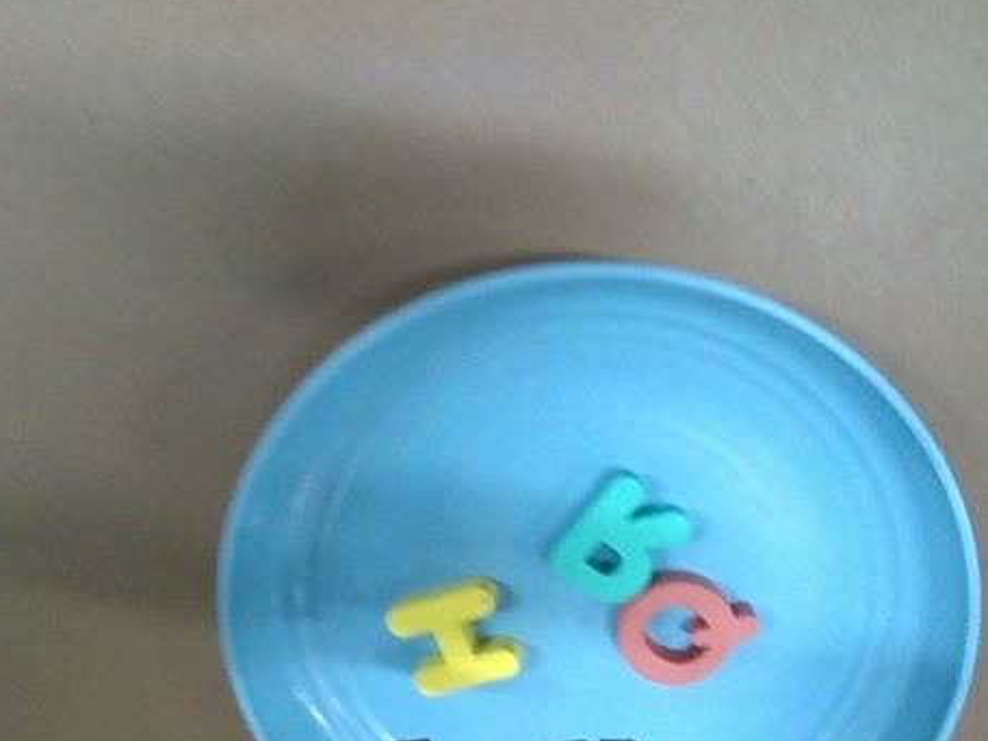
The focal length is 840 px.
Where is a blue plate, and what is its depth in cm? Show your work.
Pixel: (438, 451)
Edge pixels: (229, 511), (977, 606)
Size in pixels = √((977 − 229)² + (606 − 511)²) = 754 px
Real size ≈ 18.8 cm
Depth = focal length × real size / size in pixels = 840 × 18.8 / 754 = 20.9 cm
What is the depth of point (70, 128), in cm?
20.5
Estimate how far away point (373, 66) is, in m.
0.198
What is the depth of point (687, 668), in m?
0.232
